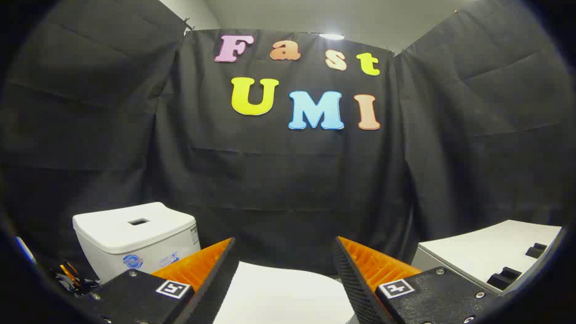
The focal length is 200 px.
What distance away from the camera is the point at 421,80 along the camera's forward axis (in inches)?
41.36

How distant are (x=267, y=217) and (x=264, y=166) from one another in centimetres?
33.5

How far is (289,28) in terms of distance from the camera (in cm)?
230.5

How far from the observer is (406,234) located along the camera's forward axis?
3.076 ft

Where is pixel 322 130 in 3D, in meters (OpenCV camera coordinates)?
(0.210, -0.217, 1.205)

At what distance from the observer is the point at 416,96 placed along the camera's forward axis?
43.54 inches

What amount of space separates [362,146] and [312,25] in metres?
2.258

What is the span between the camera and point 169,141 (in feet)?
3.437

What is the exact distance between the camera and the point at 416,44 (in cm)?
106.1

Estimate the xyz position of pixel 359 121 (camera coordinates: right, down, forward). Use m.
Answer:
(0.459, -0.298, 1.226)

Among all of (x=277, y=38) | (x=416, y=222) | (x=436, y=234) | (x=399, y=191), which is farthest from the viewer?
(x=277, y=38)

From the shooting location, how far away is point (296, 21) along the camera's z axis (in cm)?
215.2

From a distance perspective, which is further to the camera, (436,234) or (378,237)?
(378,237)

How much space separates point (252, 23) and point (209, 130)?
95.32 inches

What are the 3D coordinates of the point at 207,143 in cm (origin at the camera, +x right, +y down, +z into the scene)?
(-46.7, -11.9, 110.8)

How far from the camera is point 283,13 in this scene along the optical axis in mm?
2029

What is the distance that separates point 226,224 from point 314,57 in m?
1.419

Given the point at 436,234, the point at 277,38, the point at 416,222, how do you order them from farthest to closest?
the point at 277,38 → the point at 416,222 → the point at 436,234

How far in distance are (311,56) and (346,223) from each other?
52.68 inches

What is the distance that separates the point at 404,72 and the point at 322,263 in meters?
1.644

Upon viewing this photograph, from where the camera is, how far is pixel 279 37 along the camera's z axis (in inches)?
51.78

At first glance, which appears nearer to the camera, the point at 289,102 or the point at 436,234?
the point at 436,234
